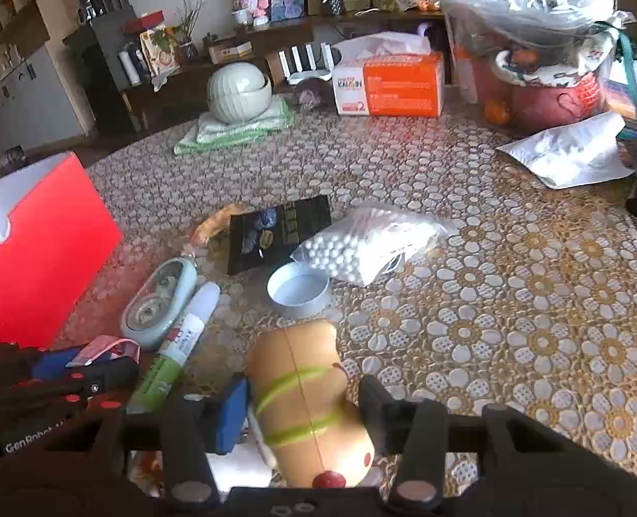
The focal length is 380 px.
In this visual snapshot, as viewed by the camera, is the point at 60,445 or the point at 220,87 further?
the point at 220,87

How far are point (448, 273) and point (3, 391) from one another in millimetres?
269

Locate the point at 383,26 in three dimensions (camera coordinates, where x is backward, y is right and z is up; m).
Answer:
(-1.493, 0.300, 1.065)

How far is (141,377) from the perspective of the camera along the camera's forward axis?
0.737 feet

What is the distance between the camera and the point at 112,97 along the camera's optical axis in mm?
2219

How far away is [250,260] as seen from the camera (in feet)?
0.883

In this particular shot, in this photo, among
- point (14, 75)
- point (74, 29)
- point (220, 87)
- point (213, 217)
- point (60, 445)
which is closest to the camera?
point (60, 445)

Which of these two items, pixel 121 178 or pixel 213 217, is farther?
pixel 121 178

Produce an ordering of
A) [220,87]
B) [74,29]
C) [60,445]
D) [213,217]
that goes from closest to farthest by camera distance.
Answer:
1. [60,445]
2. [213,217]
3. [220,87]
4. [74,29]

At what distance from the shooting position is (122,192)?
1.508ft

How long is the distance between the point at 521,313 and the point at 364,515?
0.651 ft

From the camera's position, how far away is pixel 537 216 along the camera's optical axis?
271 millimetres

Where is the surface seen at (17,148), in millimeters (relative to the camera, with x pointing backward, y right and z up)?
(-3220, -3390, 1365)

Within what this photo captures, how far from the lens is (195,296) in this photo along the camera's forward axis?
0.841 ft

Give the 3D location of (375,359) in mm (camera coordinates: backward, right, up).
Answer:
(-208, 32, -56)

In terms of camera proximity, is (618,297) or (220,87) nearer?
(618,297)

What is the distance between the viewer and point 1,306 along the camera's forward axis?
0.729 feet

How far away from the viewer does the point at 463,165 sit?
34.2 centimetres

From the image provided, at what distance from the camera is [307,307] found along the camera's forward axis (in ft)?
0.764

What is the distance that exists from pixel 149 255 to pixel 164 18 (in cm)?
248.9

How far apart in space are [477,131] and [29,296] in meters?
0.476

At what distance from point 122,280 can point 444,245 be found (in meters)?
0.272

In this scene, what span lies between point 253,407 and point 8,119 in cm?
465.4
